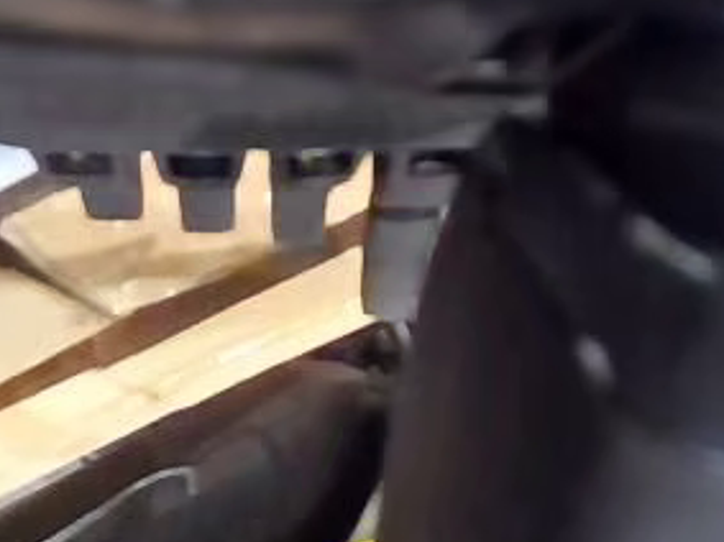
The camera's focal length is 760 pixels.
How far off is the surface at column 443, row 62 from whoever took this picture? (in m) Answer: It's 0.06 meters away.
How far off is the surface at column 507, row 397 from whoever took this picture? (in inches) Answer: Roughly 2 inches.
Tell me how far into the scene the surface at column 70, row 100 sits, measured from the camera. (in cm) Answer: Maybe 6 centimeters.
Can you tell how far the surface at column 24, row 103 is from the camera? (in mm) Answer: 64 millimeters.
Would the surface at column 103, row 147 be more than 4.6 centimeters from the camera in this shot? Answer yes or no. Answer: Yes.
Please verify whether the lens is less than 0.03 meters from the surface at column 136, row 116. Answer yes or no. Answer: No.
